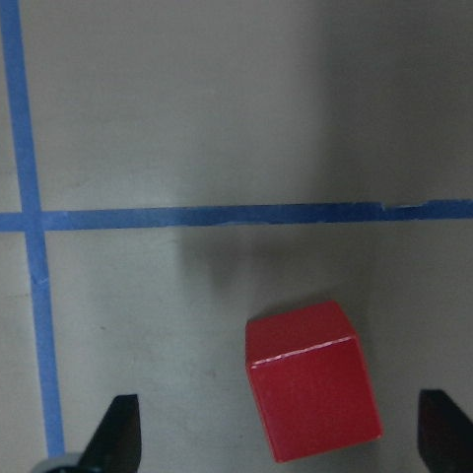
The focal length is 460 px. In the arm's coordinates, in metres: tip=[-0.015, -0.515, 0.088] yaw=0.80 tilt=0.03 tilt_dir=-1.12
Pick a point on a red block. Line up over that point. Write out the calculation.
Red block: pixel (312, 394)
Spot straight below the gripper: (271, 365)
Offset right in the image ≈ 0.017 m
Offset up in the image ≈ -0.013 m
Image right, in the arm's axes = (cos(yaw), sin(yaw)) = (cos(0.80), sin(0.80)) = (0.697, 0.717)
Image up, in the arm's axes = (-sin(yaw), cos(yaw)) = (-0.717, 0.697)
Move = offset right × image right + offset up × image up = 0.017 × (0.697, 0.717) + (-0.013) × (-0.717, 0.697) = (0.021, 0.003) m
New position = tip + move = (-0.015, -0.515) + (0.021, 0.003) = (0.006, -0.512) m
Length of the move = √(0.021² + 0.003²) = 0.021 m
Lined up before moving (within 0.02 m)? 0.021 ≥ 0.02, so no
